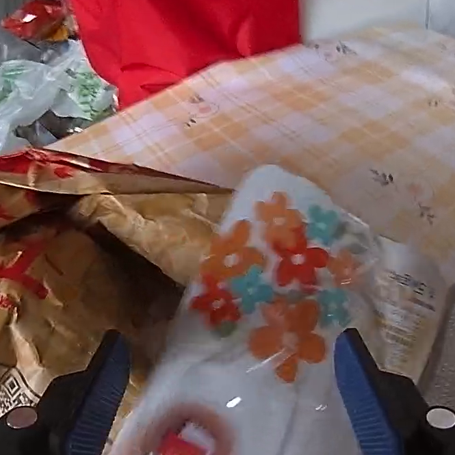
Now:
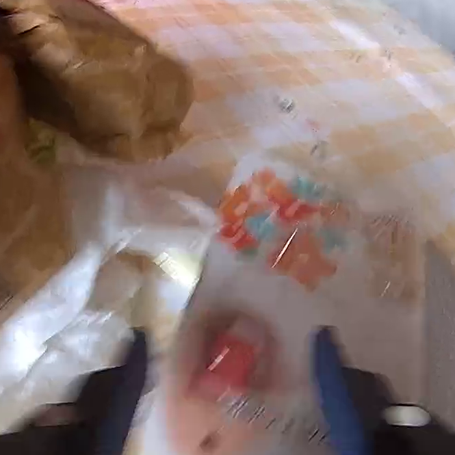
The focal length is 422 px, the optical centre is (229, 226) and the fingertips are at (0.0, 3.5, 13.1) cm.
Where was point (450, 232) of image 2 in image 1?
out of view
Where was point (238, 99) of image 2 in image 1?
[342, 185]
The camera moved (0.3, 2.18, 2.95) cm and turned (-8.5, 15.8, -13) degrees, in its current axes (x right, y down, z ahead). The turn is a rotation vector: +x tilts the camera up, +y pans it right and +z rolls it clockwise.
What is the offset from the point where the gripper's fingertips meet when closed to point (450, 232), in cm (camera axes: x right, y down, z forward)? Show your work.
In image 1: out of view, so can't triangulate
Depth by eye: about 26.8 cm
Right of the camera: about 15.6 cm
Down from the camera: about 0.4 cm
From the fingertips = (right, down, depth) - fingertips = (15.6, 0.4, 26.8) - (0.0, 3.5, 13.1) = (15.6, -3.1, 13.7) cm
Between the fingers? no
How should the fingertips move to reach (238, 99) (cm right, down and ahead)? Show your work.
In image 1: (342, 185)
Lens distortion: too large to triangulate
Depth by eye: about 29.4 cm
Right of the camera: about 0.7 cm
Down from the camera: about -9.2 cm
From the fingertips = (right, down, depth) - fingertips = (0.7, -9.2, 29.4) - (0.0, 3.5, 13.1) = (0.7, -12.7, 16.3) cm
Between the fingers? no
